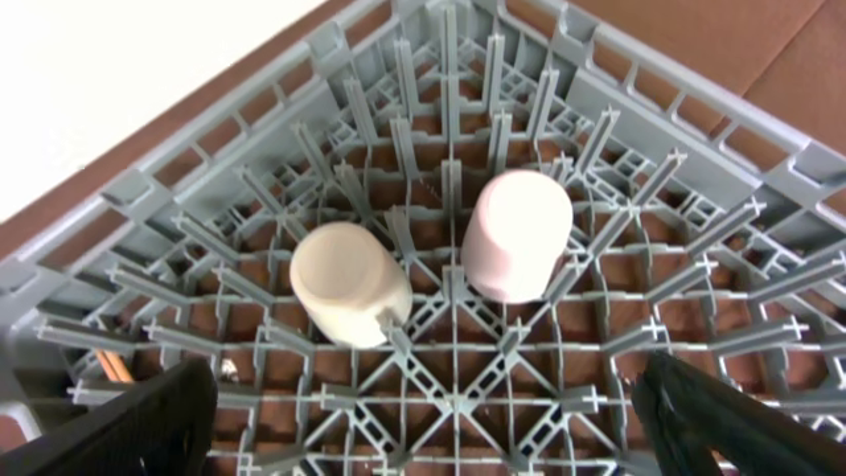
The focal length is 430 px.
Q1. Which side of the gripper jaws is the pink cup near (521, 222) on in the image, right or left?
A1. right

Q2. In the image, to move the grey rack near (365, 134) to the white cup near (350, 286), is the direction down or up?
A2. down

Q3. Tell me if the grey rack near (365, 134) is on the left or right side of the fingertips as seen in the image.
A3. left

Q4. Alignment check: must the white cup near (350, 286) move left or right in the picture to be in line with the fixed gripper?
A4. right

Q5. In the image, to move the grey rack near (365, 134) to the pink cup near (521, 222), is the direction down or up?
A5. down

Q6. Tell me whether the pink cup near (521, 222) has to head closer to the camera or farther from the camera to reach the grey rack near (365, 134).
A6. farther

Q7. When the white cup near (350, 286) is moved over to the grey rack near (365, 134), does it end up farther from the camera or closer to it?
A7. farther

